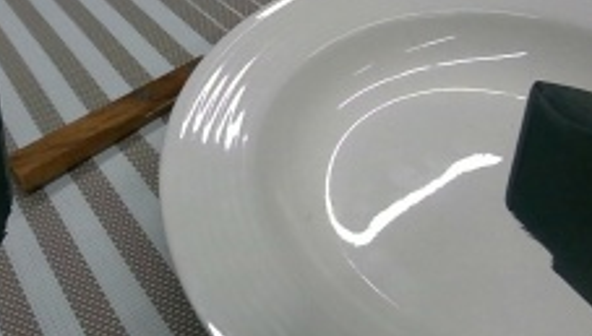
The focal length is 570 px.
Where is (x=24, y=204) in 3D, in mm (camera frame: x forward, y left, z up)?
(209, 105, -15)

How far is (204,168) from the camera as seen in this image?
0.177 meters

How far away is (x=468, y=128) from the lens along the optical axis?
0.718 ft

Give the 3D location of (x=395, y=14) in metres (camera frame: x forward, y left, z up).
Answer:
(0.233, -0.039, 0.063)

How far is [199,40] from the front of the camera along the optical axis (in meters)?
0.273

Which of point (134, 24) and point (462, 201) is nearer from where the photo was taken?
point (462, 201)

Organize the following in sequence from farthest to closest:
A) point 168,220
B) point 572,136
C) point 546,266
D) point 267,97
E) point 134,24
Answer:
1. point 134,24
2. point 267,97
3. point 546,266
4. point 168,220
5. point 572,136

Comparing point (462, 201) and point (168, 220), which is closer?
point (168, 220)

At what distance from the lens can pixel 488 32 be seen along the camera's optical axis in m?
0.234

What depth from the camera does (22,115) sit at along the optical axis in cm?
24.3

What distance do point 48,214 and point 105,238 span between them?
0.027 meters

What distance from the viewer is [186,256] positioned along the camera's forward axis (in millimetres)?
154

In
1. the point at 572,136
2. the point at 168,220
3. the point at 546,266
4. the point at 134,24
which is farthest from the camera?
the point at 134,24

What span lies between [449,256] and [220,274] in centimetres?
7.5

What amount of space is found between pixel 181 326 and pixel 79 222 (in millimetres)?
59

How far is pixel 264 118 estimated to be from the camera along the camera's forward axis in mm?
198

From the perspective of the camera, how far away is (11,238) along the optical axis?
0.652 feet

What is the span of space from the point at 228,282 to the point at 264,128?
0.063 metres

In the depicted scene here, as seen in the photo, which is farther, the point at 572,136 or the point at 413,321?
the point at 413,321

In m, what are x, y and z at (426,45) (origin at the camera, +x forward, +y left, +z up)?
(0.234, -0.052, 0.050)

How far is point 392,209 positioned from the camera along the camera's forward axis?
0.644 ft

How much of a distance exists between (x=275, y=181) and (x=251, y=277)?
43mm
